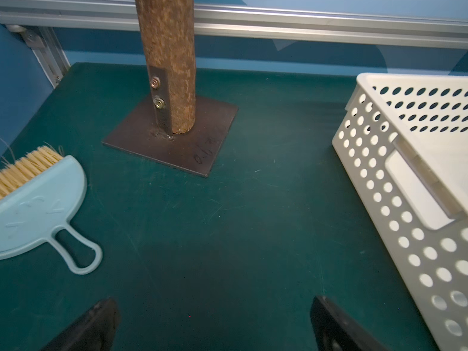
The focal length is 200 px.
### Does the TCP fall short of the metal base plate at (175,147) after 30cm along its heading? Return a boolean.
false

### Does the ray from the fingers go within 2cm of the metal base plate at (175,147)? Return a boolean.
false

### What is the distance between the camera and the pale blue hand brush at (16,209)?
18.6cm from the camera.

